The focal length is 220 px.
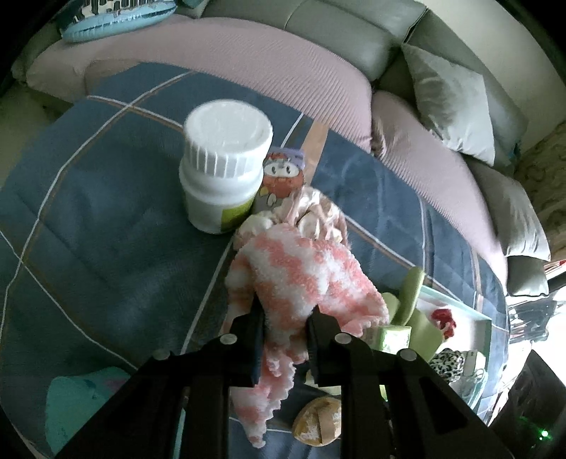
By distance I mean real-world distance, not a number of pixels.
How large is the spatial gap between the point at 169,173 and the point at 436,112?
0.73 meters

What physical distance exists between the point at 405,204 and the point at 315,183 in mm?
160

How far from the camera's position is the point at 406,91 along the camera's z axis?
566mm

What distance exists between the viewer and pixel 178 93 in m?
0.21

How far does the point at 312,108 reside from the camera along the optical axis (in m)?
0.32

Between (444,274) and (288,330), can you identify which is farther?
(444,274)

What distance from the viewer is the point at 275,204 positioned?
0.590 ft

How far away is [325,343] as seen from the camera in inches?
3.06

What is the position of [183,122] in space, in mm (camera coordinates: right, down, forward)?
(-111, -136, 199)

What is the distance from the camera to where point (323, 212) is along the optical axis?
0.16m

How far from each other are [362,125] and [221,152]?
15.45 inches

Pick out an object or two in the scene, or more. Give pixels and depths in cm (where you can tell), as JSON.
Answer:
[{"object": "cartoon packet", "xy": [283, 173], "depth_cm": 18.8}, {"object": "pink-and-white fuzzy cloth", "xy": [301, 275], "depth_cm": 9.9}, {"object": "white bottle", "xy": [223, 170], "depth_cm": 10.5}, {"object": "quilt", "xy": [88, 230]}]

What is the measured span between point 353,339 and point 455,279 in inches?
13.10

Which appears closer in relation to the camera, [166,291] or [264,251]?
[264,251]

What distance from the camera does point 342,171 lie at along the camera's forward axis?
0.25 meters

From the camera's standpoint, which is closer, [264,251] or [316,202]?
[264,251]

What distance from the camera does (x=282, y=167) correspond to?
0.19 metres

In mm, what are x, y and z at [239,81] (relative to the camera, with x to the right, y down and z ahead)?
(-71, -269, 284)
